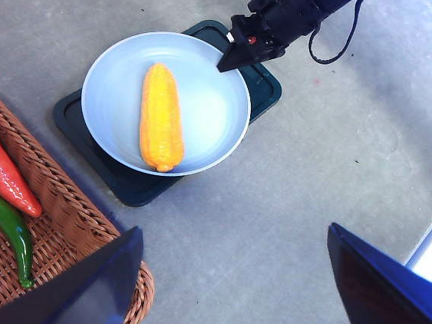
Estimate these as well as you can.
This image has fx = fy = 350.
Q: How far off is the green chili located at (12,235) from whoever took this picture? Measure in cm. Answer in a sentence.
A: In camera coordinates, the green chili located at (12,235) has a depth of 33.1 cm.
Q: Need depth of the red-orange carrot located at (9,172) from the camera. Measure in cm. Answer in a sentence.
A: The distance from the camera to the red-orange carrot located at (9,172) is 34.2 cm.
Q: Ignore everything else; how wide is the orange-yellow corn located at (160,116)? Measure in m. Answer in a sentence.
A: The breadth of the orange-yellow corn located at (160,116) is about 0.046 m.
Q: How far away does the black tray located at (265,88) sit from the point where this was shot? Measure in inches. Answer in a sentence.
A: Relative to the camera, the black tray located at (265,88) sits at a depth of 19.9 in.
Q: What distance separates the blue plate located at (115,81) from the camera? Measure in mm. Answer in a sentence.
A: The blue plate located at (115,81) has a depth from the camera of 441 mm.
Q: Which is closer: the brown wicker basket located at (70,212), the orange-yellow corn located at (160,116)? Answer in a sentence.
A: Comparing the brown wicker basket located at (70,212) with the orange-yellow corn located at (160,116), the nearer to the camera is the brown wicker basket.
